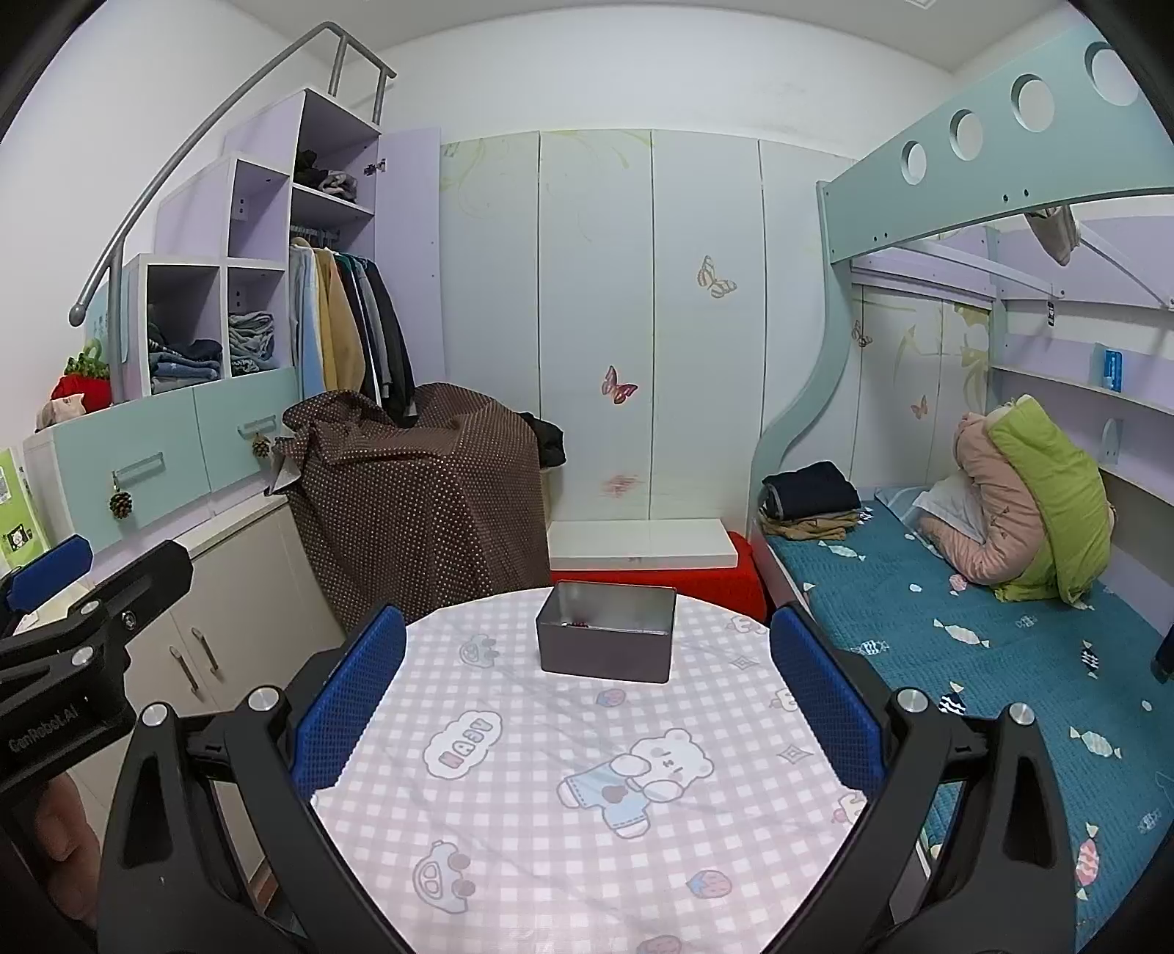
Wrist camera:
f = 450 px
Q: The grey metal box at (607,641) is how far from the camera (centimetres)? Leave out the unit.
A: 43.9
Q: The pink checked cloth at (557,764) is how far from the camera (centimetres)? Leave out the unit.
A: 34.3
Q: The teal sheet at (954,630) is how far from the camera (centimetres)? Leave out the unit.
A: 77.8
